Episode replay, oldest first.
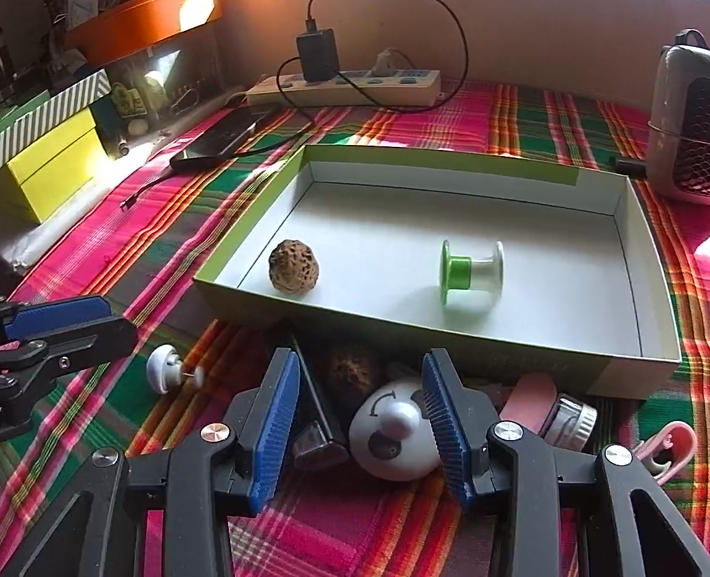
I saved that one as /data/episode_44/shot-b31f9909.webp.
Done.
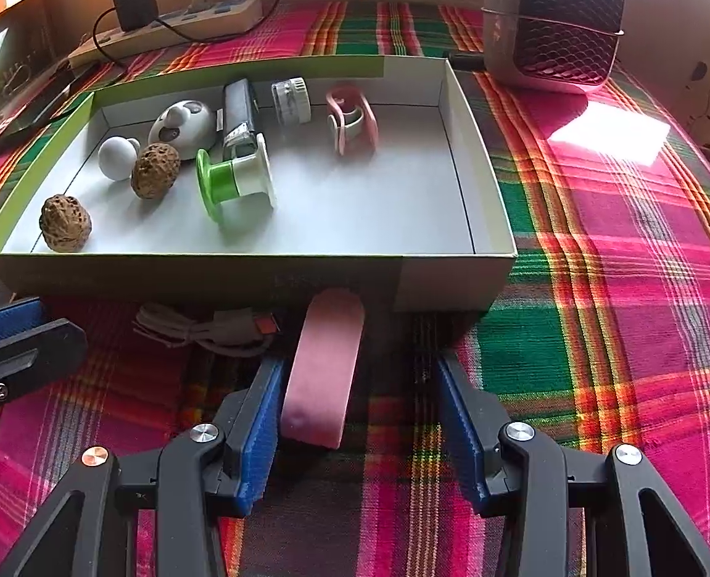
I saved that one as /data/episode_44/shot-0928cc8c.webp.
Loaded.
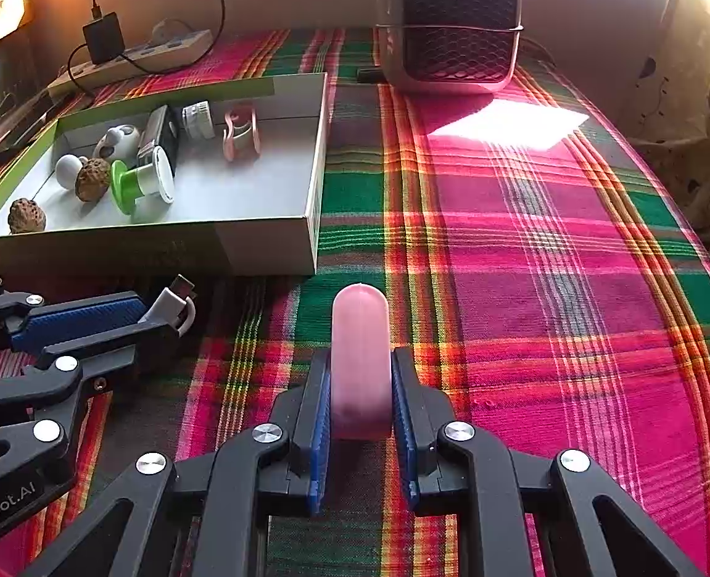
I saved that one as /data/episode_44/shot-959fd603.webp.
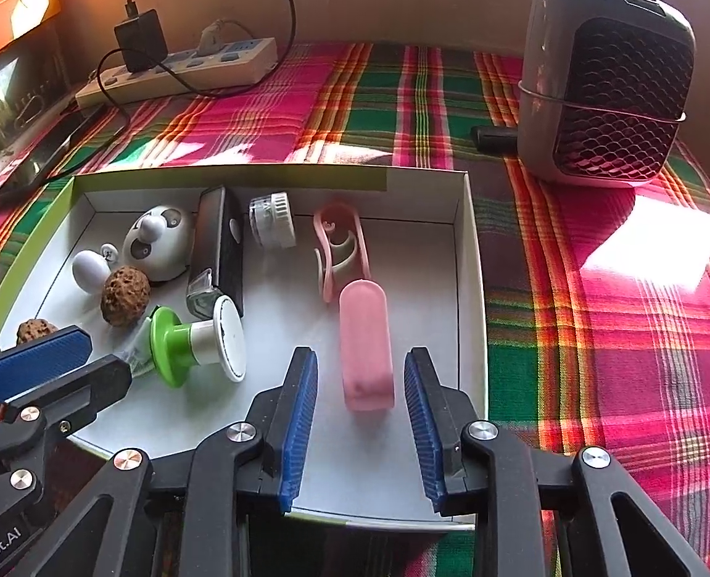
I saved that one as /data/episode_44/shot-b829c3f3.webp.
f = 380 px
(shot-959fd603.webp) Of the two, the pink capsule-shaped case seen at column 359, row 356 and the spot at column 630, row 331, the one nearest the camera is the pink capsule-shaped case seen at column 359, row 356.
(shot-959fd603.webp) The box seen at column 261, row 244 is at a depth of 15.0 cm.
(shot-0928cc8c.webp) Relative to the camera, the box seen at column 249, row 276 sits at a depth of 12.0 cm.
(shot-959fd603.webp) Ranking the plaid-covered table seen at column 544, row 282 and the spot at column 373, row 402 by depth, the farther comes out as the plaid-covered table seen at column 544, row 282.
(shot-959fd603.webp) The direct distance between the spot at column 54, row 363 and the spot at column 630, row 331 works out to 22.6 cm.
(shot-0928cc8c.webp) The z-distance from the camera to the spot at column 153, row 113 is 21.2 cm.
